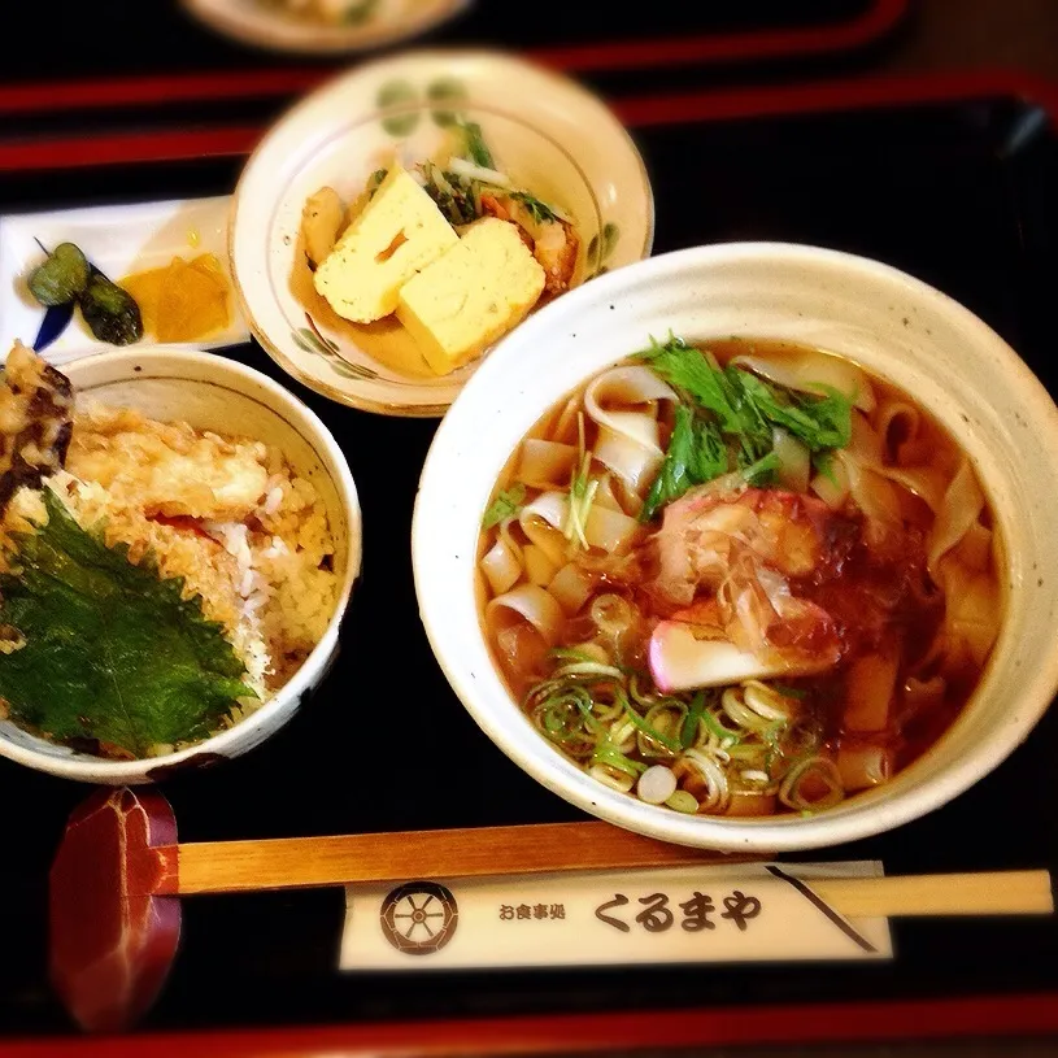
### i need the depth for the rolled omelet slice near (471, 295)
46.7 cm.

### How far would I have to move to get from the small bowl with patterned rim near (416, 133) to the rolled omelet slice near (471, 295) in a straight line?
About 7.9 cm.

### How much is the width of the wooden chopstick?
Around 1.1 cm across.

